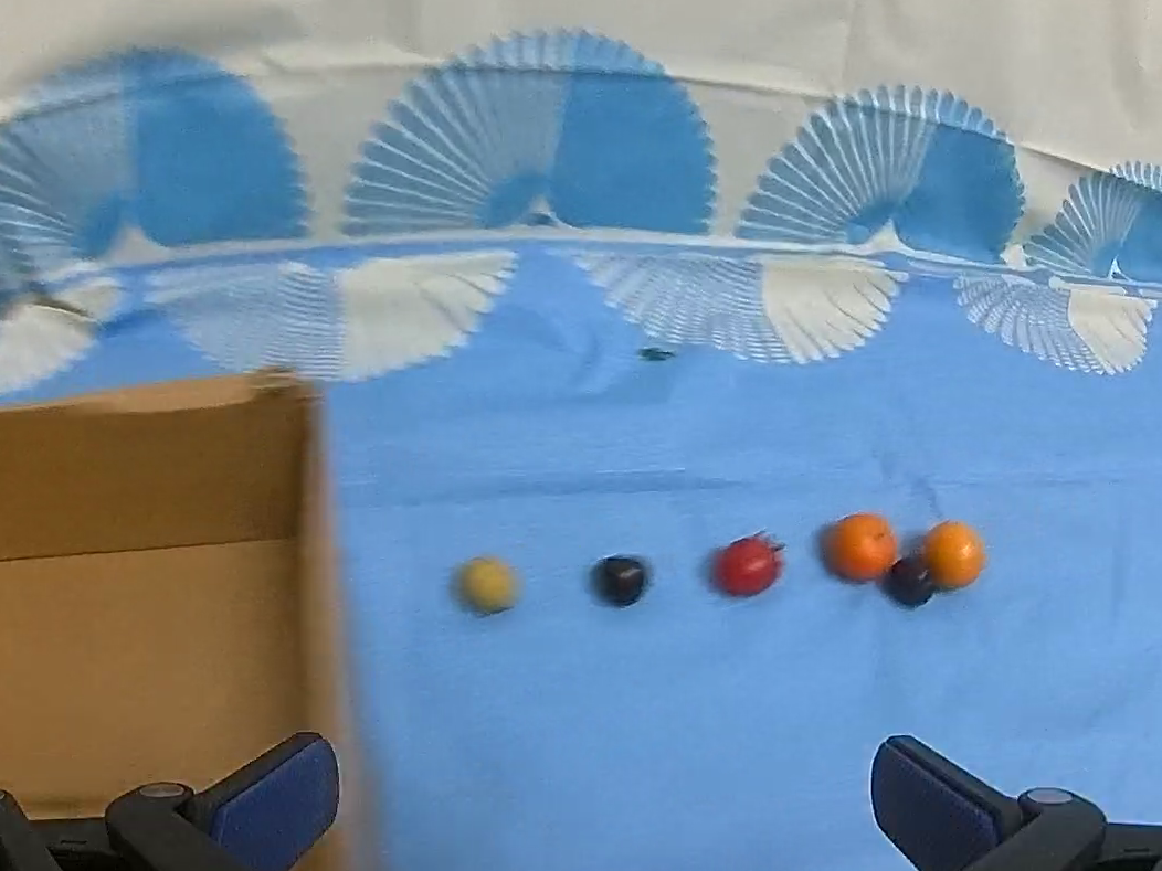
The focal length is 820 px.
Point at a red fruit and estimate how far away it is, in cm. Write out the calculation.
Location: (749, 566)
Edge pixels: (711, 566), (783, 566)
Size in the image = 783 - 711 = 72 px
True size ~ 3.7 cm
Depth = focal length * true size / size in the image = 820 * 3.7 / 72 = 42.1 cm
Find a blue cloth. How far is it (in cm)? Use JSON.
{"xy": [854, 690], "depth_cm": 40.1}
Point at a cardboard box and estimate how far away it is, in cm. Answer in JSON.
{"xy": [48, 580], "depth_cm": 34.3}
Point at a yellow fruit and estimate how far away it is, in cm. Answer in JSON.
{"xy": [486, 585], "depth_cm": 39.8}
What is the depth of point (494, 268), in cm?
53.7
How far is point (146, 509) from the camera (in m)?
0.34
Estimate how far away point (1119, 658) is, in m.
0.43
